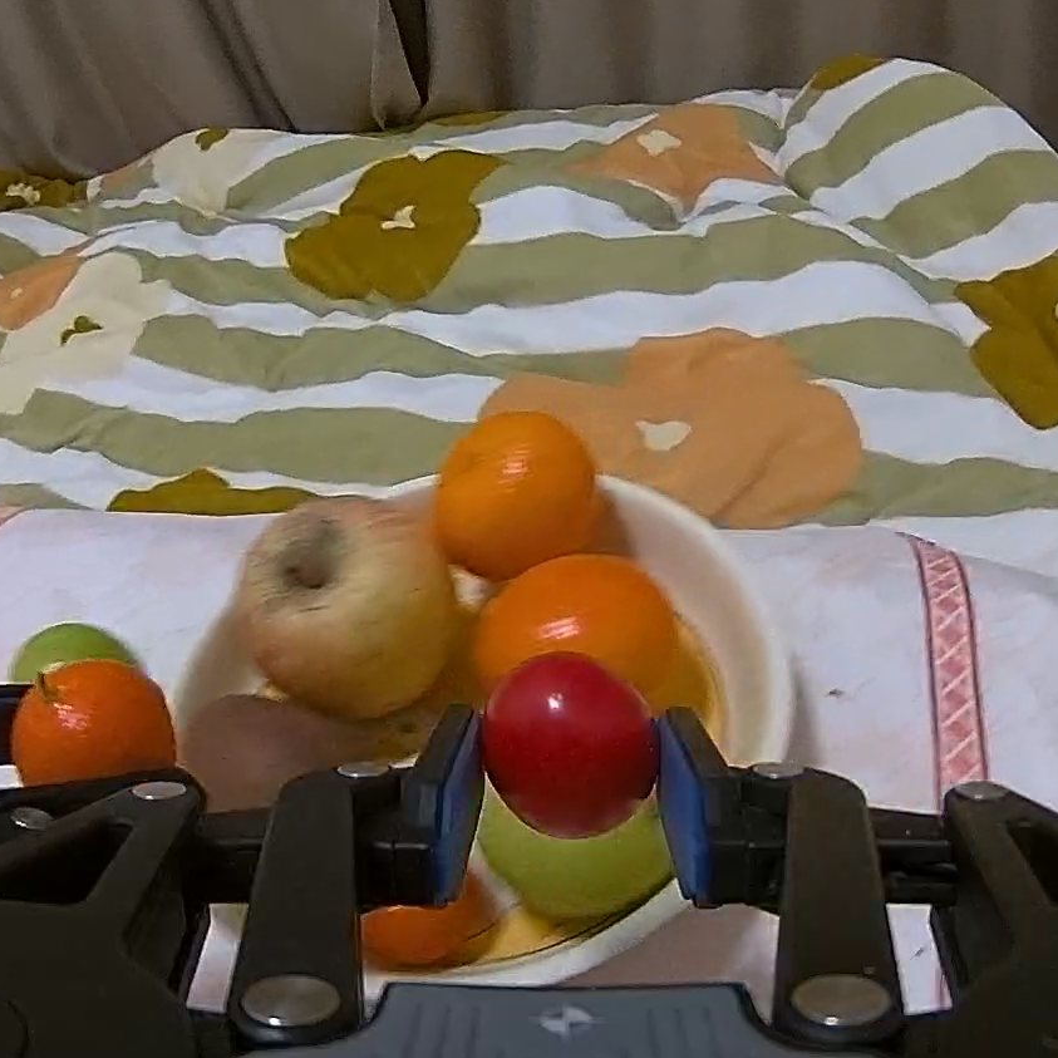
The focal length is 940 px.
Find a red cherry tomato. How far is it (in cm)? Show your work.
Position in the image: (572, 752)
Edge pixels: (515, 815), (618, 678)
Span in pixels = √((618 − 515)² + (815 − 678)²) = 171 px
Physical span ≈ 2.5 cm
Distance from the camera = focal length × physical span / span in pixels = 940 × 2.5 / 171 = 13.7 cm
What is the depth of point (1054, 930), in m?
0.061
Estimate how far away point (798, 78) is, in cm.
119.4
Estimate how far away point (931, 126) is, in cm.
87.1
